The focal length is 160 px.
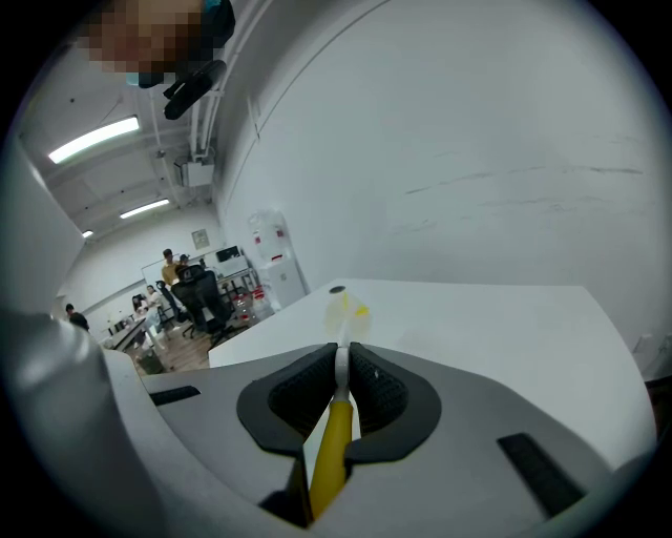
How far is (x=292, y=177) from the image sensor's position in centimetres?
107.3

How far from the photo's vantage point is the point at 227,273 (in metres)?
2.342

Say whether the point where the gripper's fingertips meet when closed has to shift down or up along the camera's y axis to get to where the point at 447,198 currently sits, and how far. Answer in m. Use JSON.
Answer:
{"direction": "up", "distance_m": 0.311}

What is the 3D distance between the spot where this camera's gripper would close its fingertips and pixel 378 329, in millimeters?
265

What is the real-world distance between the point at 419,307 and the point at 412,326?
7.3cm

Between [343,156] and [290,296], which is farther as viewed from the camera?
[290,296]

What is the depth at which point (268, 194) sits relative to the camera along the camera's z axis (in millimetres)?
1400

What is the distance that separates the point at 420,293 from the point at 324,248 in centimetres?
77.5

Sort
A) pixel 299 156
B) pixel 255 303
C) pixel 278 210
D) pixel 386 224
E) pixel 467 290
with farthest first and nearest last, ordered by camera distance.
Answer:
pixel 255 303 > pixel 278 210 > pixel 299 156 > pixel 386 224 > pixel 467 290

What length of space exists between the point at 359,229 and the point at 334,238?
0.210m

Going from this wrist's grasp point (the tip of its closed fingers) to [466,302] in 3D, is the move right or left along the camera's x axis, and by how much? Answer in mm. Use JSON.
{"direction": "right", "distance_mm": 306}

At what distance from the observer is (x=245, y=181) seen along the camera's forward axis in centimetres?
172.0

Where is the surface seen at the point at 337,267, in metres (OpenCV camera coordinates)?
(-0.031, 0.006, 1.065)

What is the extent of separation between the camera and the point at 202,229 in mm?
3749

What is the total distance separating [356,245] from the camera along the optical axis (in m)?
0.892

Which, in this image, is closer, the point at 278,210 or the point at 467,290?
the point at 467,290

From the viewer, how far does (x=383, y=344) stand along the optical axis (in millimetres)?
293

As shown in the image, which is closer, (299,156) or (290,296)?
(299,156)

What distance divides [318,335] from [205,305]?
1794 millimetres

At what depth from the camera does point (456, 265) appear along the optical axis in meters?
0.561

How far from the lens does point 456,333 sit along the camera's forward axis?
25.1 cm

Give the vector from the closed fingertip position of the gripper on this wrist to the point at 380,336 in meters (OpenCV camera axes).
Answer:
(0.088, 0.096, 0.209)

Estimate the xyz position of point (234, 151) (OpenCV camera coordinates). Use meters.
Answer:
(-1.538, -1.641, 1.715)

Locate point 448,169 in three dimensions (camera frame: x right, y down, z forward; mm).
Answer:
(391, -356, 464)

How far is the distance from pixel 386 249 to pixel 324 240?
456mm

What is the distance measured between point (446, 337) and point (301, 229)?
1.158m

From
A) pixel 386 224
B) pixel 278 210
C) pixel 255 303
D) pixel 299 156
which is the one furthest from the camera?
pixel 255 303
